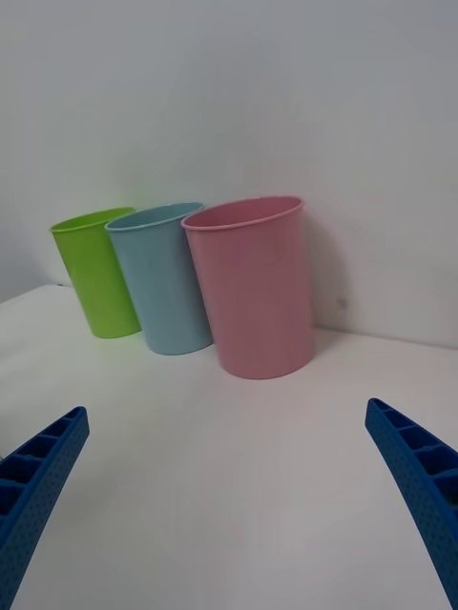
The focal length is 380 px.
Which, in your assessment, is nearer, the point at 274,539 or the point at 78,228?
the point at 274,539

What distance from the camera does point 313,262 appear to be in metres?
0.59

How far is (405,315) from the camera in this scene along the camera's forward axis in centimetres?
53.8

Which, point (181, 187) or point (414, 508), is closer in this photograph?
point (414, 508)

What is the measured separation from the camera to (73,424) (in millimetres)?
128

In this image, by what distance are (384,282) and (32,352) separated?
66.2 centimetres

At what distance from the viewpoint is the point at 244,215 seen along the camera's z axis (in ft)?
1.87

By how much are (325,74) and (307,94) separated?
0.103ft

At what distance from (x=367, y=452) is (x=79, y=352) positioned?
539 millimetres

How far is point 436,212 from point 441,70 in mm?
151

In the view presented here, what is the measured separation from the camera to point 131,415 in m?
0.51

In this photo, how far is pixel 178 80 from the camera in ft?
1.90

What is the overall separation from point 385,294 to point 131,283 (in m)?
0.39

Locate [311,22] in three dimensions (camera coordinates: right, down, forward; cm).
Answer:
(10.2, -34.0, 43.9)

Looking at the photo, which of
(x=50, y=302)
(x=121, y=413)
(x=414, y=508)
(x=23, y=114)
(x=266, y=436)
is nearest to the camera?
(x=414, y=508)

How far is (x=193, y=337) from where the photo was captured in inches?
24.53

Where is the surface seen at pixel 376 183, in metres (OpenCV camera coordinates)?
(0.194, -0.160, 0.479)

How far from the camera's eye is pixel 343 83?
0.45 m

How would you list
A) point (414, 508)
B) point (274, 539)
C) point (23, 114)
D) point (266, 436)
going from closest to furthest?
point (414, 508) < point (274, 539) < point (266, 436) < point (23, 114)

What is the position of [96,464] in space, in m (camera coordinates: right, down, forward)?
(-0.149, 0.183, 0.434)

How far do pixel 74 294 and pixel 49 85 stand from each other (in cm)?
50.9

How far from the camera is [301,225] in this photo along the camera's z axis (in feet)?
1.56

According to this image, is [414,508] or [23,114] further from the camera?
[23,114]
